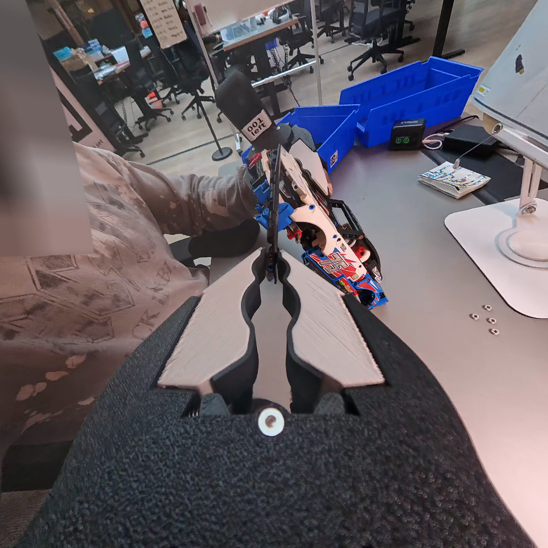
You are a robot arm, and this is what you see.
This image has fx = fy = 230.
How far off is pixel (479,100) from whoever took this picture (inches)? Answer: 13.8 in.
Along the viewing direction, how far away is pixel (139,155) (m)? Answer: 3.366 m.
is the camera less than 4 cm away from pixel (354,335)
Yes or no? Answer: No.
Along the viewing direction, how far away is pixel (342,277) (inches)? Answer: 10.9 in.
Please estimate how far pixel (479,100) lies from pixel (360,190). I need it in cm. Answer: 24.4 cm.
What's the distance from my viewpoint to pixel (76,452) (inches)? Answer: 2.0 in.
